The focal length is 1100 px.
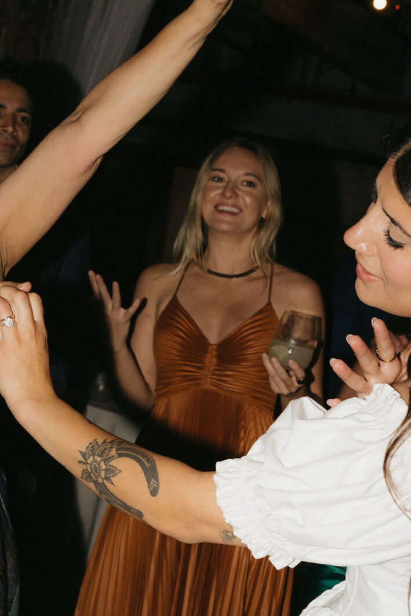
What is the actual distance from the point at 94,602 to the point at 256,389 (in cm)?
73

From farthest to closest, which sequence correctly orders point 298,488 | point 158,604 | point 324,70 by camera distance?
point 324,70, point 158,604, point 298,488

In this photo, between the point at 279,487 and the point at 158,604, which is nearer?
the point at 279,487

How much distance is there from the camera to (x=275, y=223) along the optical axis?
10.7 feet

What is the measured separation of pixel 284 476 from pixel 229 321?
1.85 metres

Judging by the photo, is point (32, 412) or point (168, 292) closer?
point (32, 412)

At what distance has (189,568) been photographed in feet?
9.36

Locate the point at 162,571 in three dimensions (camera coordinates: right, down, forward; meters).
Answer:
(-0.11, 0.69, 2.84)

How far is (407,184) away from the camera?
1.34 m

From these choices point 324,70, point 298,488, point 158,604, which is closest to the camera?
point 298,488

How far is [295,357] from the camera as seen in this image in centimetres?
262

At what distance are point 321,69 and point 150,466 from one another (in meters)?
9.59

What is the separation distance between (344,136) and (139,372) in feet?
25.2

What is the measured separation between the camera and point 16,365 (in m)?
1.43

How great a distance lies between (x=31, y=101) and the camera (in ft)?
11.5

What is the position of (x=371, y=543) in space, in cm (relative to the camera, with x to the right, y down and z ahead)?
(19, 28, 131)

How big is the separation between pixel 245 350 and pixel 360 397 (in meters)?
1.69

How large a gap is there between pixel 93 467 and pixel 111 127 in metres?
0.60

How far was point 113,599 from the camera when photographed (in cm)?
285

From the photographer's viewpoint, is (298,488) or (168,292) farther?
(168,292)

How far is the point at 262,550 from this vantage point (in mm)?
1330

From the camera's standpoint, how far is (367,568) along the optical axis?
4.66 ft

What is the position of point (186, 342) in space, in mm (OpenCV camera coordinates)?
(-55, 98, 3118)
